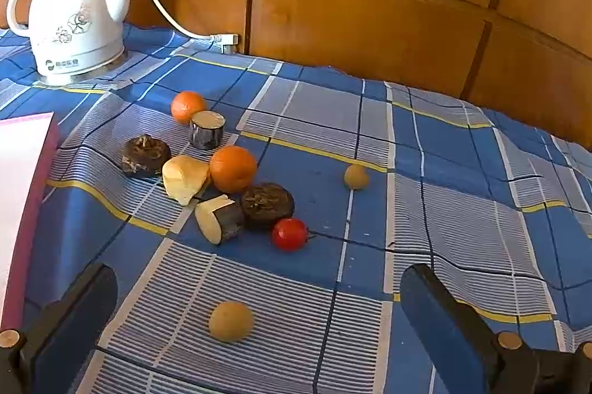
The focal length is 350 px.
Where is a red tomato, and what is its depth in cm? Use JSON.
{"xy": [288, 232], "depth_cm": 25.5}
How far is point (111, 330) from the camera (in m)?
0.19
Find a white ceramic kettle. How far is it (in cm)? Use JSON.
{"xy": [78, 13], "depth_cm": 39.7}
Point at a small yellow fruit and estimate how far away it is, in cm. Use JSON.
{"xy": [231, 322], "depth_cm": 19.2}
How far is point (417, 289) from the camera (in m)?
0.09
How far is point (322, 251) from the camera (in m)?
0.27
